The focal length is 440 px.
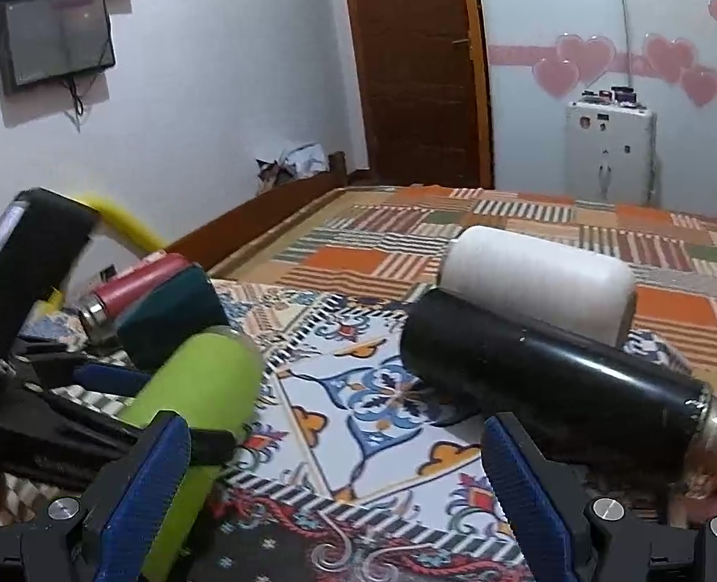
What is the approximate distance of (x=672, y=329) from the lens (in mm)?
610

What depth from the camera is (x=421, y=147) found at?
9.269 ft

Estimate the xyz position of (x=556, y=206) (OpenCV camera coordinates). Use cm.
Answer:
(57.6, -24.8, 118.2)

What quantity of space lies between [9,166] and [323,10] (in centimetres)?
221.0

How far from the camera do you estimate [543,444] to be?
9.13 inches

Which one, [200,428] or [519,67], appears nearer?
[200,428]

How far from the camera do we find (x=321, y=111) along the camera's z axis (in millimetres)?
2588

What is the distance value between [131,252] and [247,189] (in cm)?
74.2

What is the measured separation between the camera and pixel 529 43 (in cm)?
173.5

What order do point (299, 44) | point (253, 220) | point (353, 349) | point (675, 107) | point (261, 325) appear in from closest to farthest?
point (353, 349)
point (261, 325)
point (253, 220)
point (675, 107)
point (299, 44)

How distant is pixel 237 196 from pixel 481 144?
1212 mm

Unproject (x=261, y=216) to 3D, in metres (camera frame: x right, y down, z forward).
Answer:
(-0.262, -0.205, 1.176)

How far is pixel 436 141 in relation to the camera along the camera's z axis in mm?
2758

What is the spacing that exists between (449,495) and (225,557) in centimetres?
12.1

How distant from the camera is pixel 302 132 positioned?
2.423m

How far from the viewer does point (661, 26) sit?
1377 mm

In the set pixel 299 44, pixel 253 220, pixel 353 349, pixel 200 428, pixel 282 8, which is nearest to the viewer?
pixel 200 428

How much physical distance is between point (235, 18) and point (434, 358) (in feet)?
6.953

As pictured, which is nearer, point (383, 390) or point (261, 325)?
point (383, 390)

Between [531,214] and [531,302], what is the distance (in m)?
0.965

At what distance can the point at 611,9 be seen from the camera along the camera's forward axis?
1463 millimetres

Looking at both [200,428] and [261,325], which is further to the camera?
[261,325]

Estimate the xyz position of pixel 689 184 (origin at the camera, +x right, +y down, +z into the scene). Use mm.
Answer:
(1596, -525, 1645)
